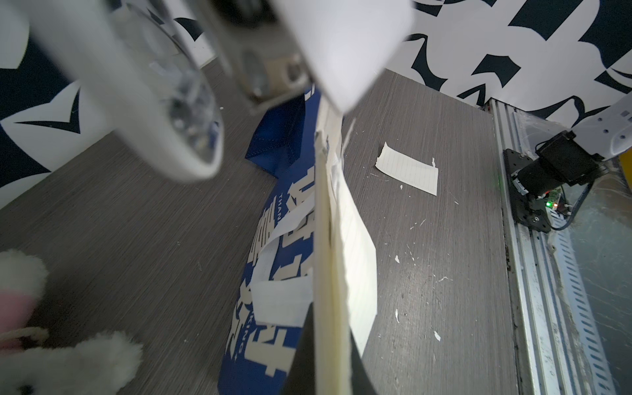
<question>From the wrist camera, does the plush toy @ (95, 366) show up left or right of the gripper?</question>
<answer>left</answer>
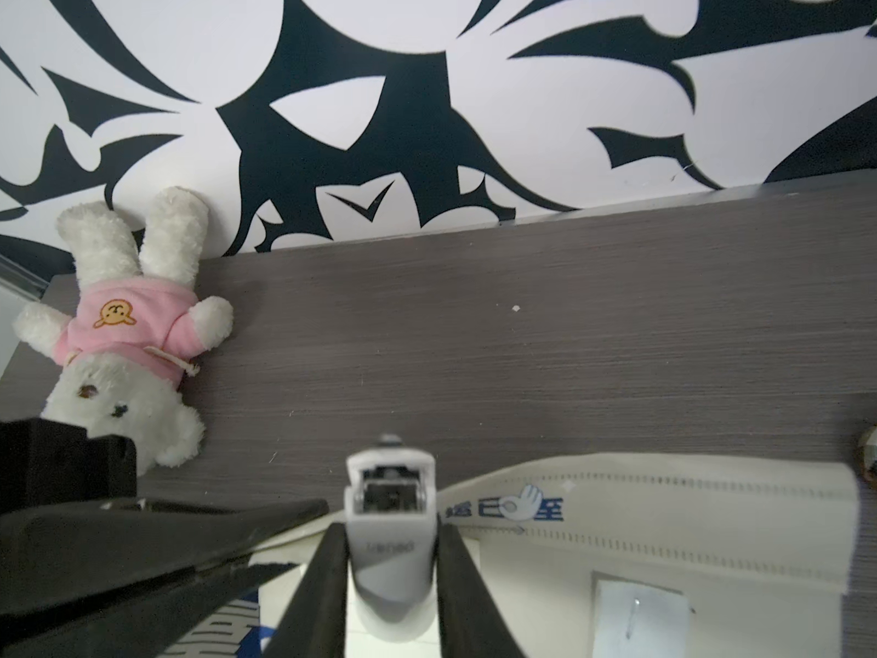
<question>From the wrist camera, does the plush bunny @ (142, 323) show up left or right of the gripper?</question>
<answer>left</answer>
